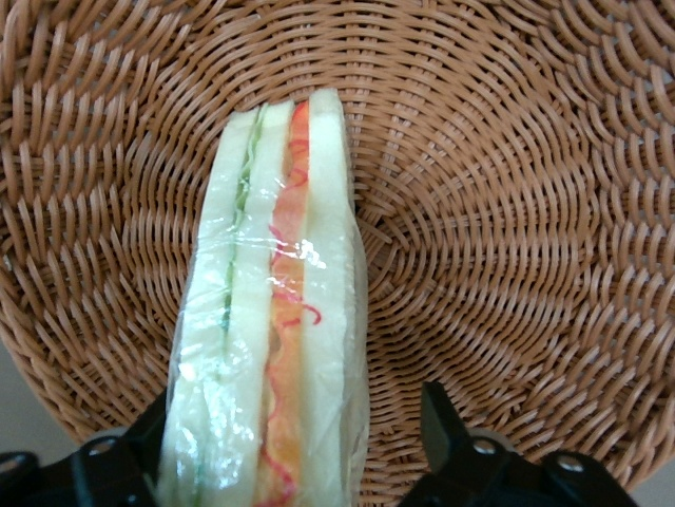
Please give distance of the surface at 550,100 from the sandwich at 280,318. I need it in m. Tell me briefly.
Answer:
Roughly 0.143 m in a straight line.
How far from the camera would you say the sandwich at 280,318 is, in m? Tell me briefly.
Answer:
Estimated at 0.112 m.
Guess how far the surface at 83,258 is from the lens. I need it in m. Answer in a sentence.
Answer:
The surface at 83,258 sits about 0.187 m away.
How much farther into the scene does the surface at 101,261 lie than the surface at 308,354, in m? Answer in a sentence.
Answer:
That's about 0.086 m.
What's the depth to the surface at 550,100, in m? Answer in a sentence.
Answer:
It's about 0.168 m away.
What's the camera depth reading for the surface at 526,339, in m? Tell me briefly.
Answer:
Depth: 0.198 m.
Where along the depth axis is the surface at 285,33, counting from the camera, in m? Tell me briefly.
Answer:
0.171 m.
